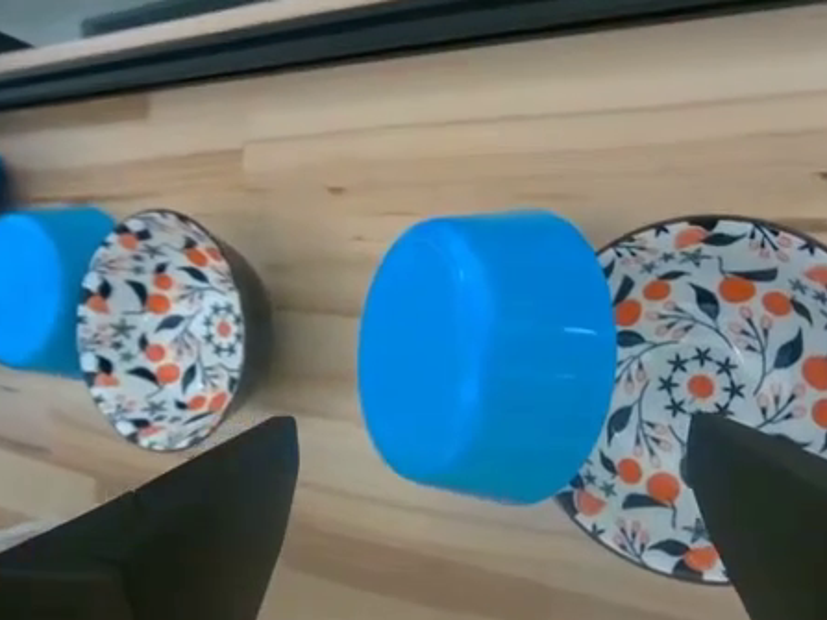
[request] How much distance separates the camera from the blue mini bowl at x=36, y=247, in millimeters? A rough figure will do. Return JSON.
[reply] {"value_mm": 355}
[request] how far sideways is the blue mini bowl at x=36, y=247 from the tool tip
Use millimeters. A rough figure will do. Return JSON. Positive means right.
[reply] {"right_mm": -253}
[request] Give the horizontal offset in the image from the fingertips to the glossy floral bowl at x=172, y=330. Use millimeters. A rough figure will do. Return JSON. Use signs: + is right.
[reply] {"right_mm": -166}
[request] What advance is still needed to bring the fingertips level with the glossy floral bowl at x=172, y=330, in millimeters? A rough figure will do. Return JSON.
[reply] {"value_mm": 230}
